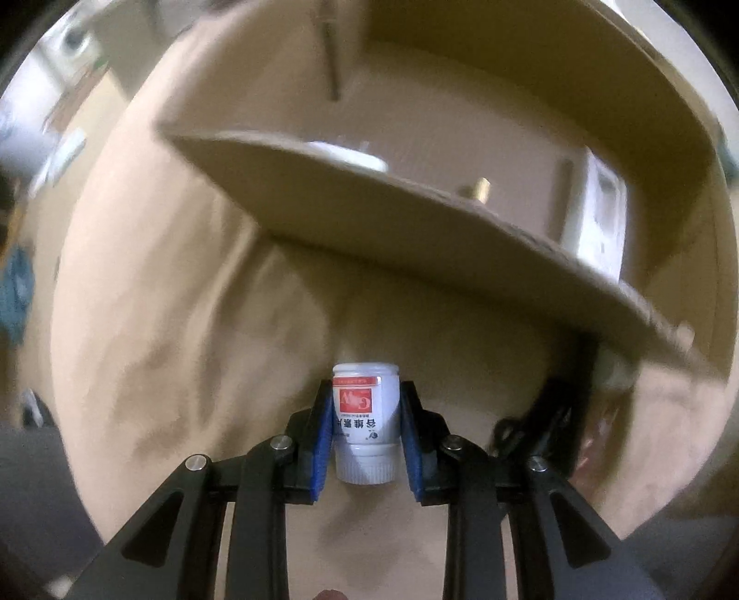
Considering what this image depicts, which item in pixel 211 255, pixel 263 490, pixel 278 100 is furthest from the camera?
pixel 211 255

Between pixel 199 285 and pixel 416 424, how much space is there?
4.43 inches

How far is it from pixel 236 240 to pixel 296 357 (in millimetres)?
64

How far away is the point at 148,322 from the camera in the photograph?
11.2cm

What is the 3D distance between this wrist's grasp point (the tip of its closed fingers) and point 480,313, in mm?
67

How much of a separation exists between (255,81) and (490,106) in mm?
154

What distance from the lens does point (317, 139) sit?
0.446 ft

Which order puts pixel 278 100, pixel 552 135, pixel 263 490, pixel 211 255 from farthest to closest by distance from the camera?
pixel 552 135
pixel 211 255
pixel 278 100
pixel 263 490

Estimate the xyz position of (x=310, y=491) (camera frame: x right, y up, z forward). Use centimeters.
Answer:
(-1.4, -4.6, 6.2)

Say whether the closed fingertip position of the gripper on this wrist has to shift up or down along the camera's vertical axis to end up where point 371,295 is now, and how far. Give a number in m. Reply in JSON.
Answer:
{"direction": "up", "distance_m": 0.043}

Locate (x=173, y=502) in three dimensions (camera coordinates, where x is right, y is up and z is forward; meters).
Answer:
(-0.049, -0.048, 0.048)

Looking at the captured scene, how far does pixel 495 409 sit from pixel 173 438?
0.524 feet

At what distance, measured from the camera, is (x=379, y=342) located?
125mm

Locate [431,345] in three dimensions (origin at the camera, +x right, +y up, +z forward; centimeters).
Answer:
(3.0, -1.4, 12.8)

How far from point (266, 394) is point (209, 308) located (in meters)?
0.05

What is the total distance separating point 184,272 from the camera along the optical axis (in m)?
0.12

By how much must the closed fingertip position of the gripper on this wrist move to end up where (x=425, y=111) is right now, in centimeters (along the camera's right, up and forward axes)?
(3.7, 16.1, 1.1)

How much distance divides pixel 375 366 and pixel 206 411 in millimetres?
81

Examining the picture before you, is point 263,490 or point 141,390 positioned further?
point 141,390

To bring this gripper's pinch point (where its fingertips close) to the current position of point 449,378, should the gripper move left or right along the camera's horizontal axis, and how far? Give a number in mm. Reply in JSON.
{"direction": "right", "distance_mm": 39}

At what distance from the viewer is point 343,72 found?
0.12 meters

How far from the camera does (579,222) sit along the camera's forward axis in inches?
4.93

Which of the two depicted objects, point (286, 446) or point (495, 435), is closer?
point (286, 446)

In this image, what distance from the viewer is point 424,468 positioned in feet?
0.22

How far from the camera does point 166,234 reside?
0.396 ft

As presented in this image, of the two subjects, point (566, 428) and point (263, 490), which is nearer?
point (263, 490)

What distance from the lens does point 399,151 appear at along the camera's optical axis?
0.459ft
